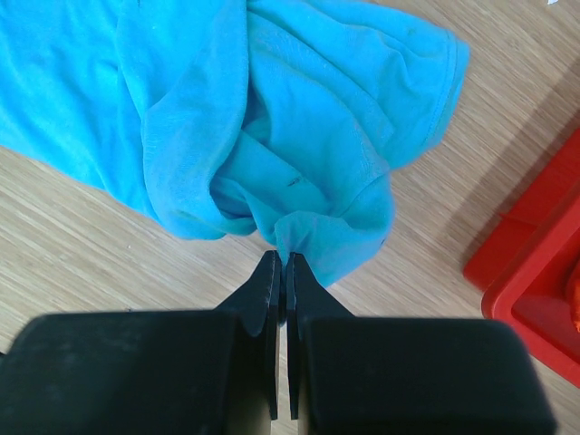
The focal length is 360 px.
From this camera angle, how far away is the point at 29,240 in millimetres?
290

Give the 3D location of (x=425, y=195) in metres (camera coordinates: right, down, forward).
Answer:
(0.111, -0.018, 0.294)

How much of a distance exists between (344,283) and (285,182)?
106 mm

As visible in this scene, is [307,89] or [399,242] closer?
[307,89]

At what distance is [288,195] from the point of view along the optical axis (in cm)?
26.2

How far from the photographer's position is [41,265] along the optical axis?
0.967 ft

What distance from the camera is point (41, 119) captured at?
0.263 m

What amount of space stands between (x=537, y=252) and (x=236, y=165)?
209 mm

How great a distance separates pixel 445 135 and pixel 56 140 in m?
0.303

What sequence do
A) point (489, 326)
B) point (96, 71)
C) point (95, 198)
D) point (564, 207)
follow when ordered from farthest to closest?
point (95, 198), point (96, 71), point (564, 207), point (489, 326)

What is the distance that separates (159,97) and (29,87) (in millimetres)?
94

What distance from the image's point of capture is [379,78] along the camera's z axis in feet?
0.877

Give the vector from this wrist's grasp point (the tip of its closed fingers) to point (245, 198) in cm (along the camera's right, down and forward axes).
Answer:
(-3.0, -3.1, 10.1)

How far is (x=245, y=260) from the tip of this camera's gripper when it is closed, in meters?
0.156

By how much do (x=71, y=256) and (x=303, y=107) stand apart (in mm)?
226

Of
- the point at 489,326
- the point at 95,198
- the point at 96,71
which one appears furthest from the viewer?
the point at 95,198

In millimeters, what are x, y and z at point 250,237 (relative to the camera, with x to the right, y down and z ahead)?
(-34, 17, 296)

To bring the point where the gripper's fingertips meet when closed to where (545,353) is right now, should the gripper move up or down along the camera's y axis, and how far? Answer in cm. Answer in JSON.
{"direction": "down", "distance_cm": 7.5}

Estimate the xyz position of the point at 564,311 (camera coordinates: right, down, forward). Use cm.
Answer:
(24.5, 8.5, 31.5)

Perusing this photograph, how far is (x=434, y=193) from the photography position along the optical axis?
0.294 metres

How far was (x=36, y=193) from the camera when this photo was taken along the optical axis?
0.283 metres

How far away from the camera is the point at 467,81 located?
0.278 meters

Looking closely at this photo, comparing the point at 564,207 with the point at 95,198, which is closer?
the point at 564,207

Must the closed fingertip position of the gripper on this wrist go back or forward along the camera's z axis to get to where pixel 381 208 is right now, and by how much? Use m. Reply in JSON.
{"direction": "forward", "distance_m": 0.074}

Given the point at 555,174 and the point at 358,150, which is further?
the point at 555,174

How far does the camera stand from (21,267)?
294 mm

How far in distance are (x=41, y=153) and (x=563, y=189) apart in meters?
0.387
